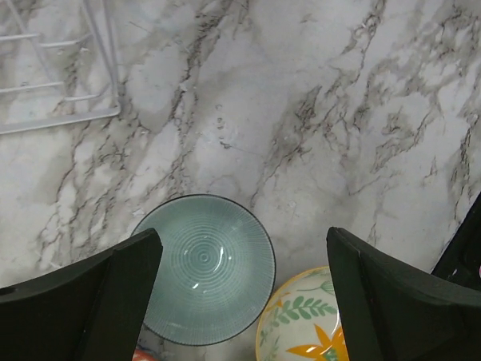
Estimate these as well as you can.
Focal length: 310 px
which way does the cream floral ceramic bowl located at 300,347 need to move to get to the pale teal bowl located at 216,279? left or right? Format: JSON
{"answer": "left"}
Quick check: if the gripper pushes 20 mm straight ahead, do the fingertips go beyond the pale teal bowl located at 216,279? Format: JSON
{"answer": false}
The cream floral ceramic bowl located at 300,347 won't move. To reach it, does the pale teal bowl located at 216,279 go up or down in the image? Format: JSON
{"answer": "down"}
